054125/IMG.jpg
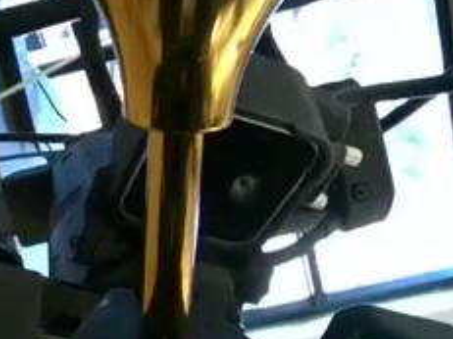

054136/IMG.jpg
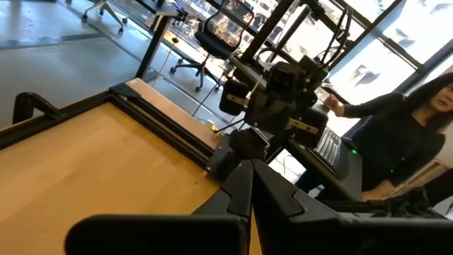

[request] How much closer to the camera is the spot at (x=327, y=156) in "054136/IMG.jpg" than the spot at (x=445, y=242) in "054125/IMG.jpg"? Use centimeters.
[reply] 263.6
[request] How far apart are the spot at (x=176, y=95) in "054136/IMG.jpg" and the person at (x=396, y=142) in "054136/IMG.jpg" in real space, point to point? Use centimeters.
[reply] 195.6
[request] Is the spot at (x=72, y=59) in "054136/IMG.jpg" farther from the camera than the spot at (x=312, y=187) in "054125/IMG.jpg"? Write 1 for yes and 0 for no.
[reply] 1
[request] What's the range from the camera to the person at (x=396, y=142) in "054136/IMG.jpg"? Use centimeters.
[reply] 128.4
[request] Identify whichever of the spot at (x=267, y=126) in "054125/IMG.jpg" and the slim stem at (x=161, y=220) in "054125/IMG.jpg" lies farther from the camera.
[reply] spot at (x=267, y=126) in "054125/IMG.jpg"
